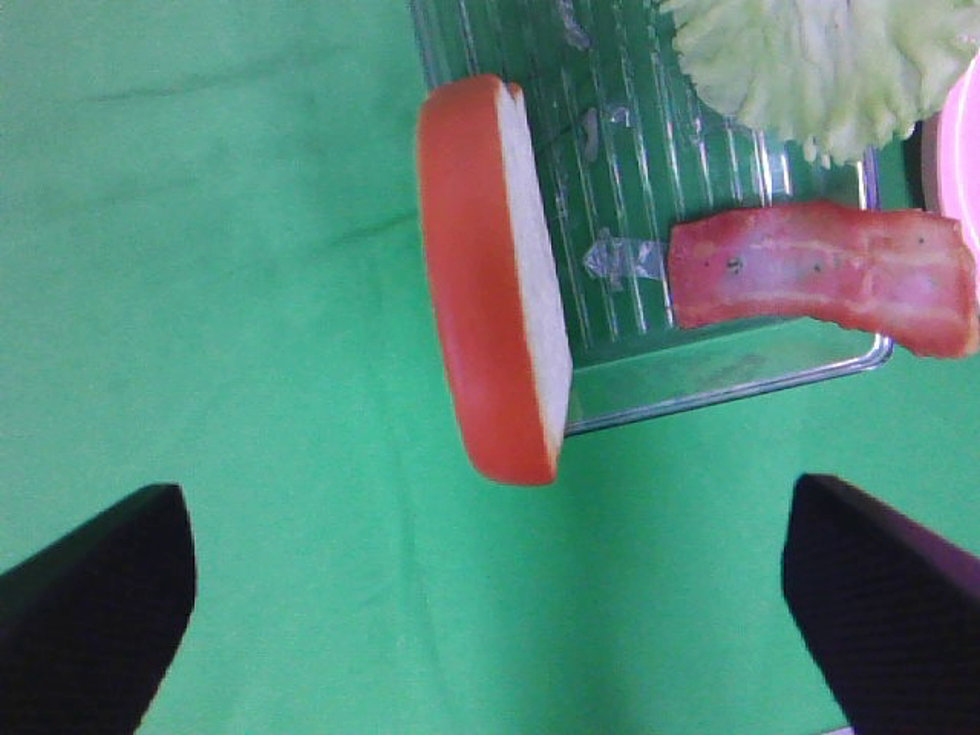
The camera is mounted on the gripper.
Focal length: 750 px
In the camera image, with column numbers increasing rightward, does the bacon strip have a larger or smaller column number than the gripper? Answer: Larger.
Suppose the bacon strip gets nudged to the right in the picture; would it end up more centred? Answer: No.
